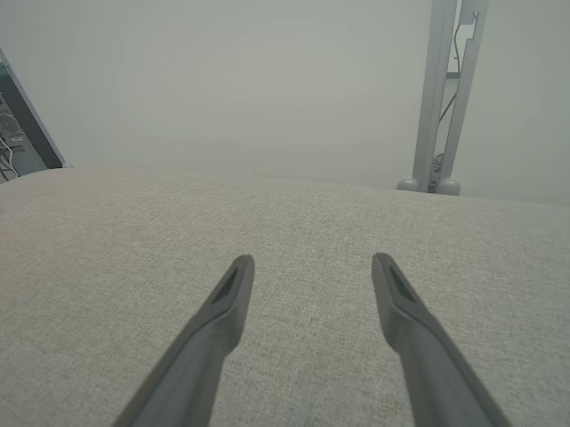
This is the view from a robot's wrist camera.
Estimate the camera's range to the surface at x=435, y=238.
Options: 45 cm | 22 cm
Answer:
22 cm
How much distance lies between the surface at x=435, y=238 and the surface at x=116, y=49, point to point?
Options: 125 cm | 72 cm
Answer:
72 cm
For my depth test, please say which of the surface at x=116, y=49 and the surface at x=393, y=404 is the farther object.
Options: the surface at x=116, y=49 | the surface at x=393, y=404
Answer:
the surface at x=116, y=49
